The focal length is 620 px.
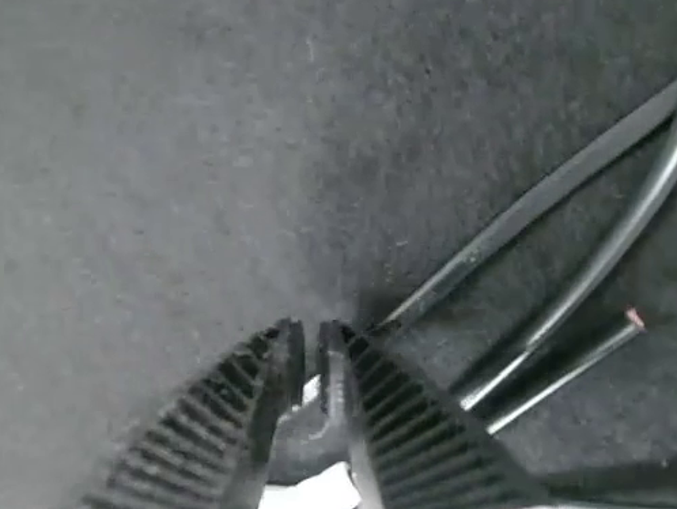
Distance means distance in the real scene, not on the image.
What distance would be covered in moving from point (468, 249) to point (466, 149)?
0.020 m

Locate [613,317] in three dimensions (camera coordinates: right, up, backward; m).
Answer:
(0.051, -0.012, -0.113)

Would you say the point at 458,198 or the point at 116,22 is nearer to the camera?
the point at 458,198

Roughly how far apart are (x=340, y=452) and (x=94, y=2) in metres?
0.117

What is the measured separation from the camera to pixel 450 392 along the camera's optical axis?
130 millimetres

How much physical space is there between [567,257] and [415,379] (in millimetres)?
36

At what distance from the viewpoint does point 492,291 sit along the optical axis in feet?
0.397

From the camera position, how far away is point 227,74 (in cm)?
13.2

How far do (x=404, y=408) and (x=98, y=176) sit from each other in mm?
95

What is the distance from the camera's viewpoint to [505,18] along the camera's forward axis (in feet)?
0.358

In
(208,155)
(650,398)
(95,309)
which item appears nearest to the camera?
(650,398)

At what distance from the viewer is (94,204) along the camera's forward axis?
0.505ft

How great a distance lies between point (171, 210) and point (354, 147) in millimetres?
48

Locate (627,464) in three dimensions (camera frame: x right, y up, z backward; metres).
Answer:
(0.055, -0.040, -0.119)

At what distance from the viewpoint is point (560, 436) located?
12.2cm

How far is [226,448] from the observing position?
0.309 ft

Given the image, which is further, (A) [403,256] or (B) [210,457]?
(A) [403,256]

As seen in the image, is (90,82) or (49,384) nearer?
(90,82)

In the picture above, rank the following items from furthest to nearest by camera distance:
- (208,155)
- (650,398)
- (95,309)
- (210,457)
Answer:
(95,309) → (208,155) → (650,398) → (210,457)

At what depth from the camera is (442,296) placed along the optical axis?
12.5 centimetres

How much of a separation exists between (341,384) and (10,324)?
0.108 m

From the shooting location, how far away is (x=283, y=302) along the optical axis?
140mm

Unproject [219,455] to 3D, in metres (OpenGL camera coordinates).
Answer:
(-0.018, -0.030, -0.092)
